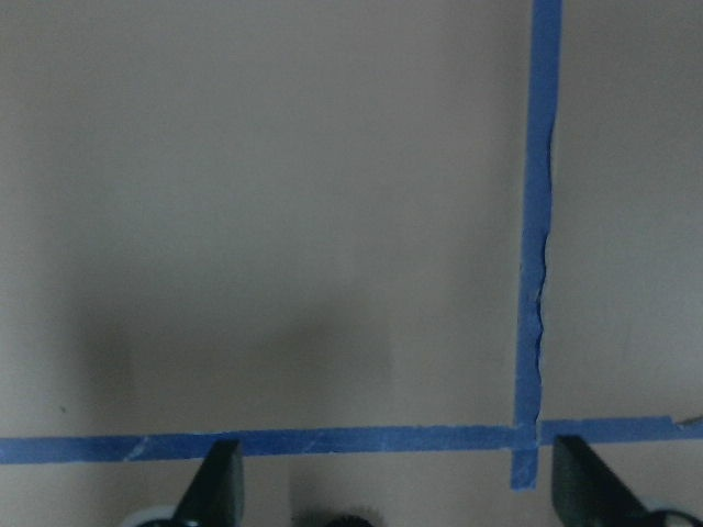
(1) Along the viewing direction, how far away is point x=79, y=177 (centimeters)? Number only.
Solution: 16.6
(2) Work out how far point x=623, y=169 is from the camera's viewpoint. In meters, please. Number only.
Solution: 0.174
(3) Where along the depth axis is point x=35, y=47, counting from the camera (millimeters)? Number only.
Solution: 160
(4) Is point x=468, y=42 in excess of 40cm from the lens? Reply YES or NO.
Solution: NO
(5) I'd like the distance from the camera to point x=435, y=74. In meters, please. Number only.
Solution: 0.166
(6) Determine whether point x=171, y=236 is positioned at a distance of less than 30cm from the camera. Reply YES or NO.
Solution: YES
